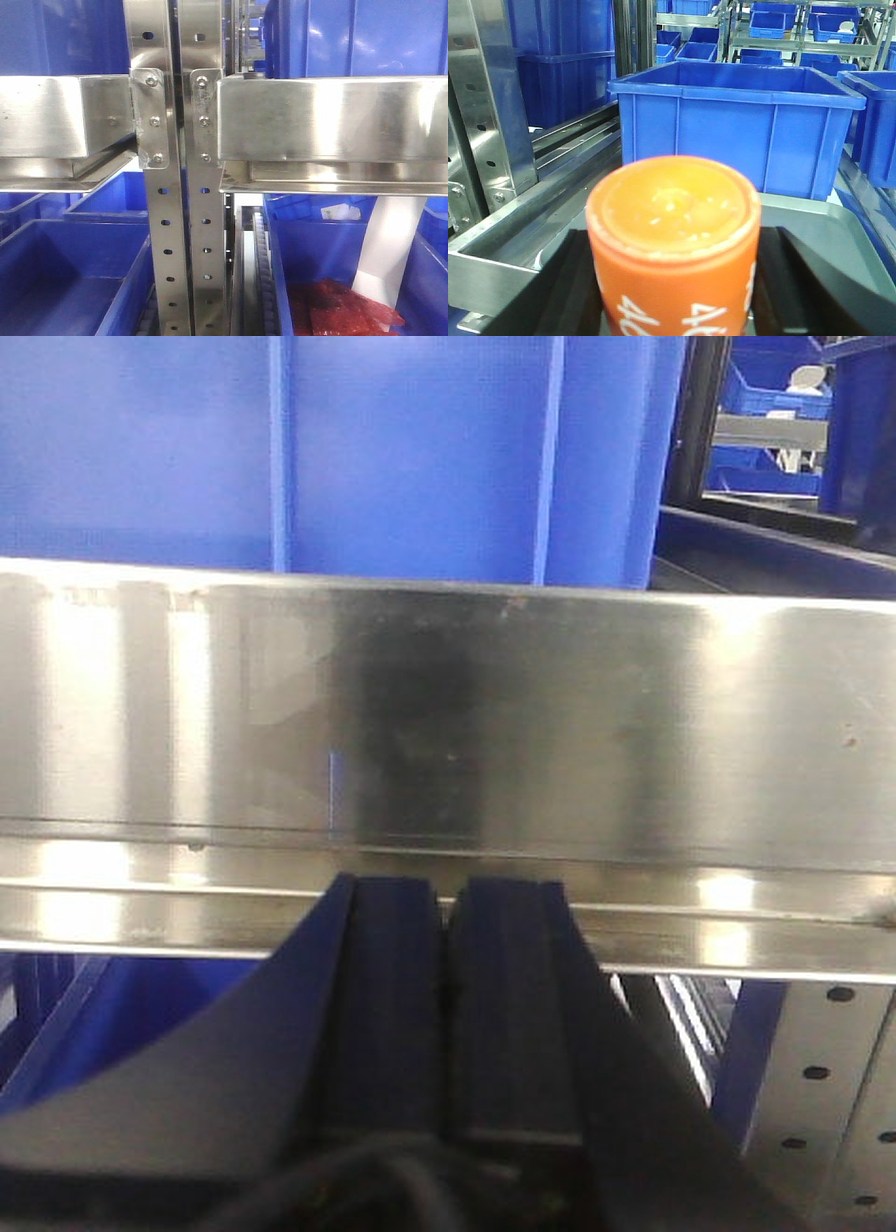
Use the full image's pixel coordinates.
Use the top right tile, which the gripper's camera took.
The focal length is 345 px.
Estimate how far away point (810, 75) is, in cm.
80.0
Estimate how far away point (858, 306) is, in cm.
7.5
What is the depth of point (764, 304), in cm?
9.7
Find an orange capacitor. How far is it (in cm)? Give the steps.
Pixel: (674, 232)
Edge pixels: (590, 245), (757, 245)
Apparent span = 757 - 590 = 167 px
Real span ~ 4.1 cm
Depth = focal length * real span / apparent span = 345 * 4.1 / 167 = 8.5 cm
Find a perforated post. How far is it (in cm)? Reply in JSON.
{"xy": [483, 105], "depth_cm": 41.0}
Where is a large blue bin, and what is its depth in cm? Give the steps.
Pixel: (735, 119)
Edge pixels: (619, 106), (844, 138)
Apparent span = sqrt((844 - 619)**2 + (138 - 106)**2) = 227 px
Real span ~ 32.5 cm
Depth = focal length * real span / apparent span = 345 * 32.5 / 227 = 49.4 cm
